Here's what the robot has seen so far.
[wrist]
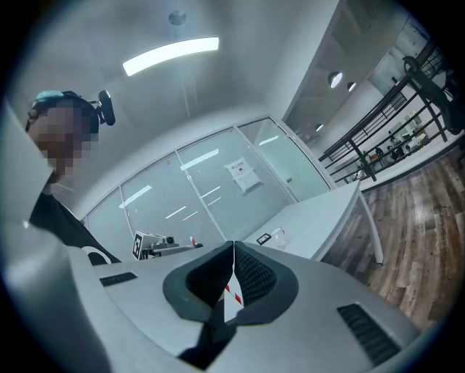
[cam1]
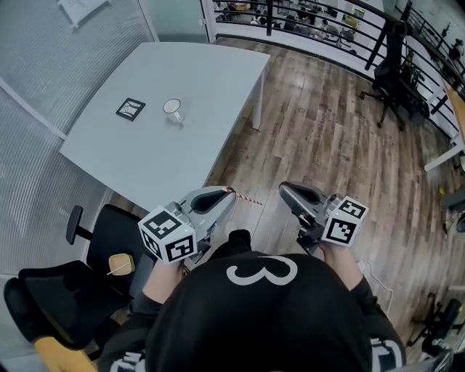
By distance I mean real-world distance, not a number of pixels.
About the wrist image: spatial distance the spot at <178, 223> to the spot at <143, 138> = 1.74 m
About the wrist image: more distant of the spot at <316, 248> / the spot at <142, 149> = The spot at <142, 149>
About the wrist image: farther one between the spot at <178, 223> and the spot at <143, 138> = The spot at <143, 138>
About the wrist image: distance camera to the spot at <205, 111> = 2.00 m
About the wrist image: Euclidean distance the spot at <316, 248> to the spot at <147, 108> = 2.85 m
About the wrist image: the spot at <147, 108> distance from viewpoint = 1.53 m
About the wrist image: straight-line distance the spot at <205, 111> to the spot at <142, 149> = 1.41 m
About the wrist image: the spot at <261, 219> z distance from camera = 1.40 m
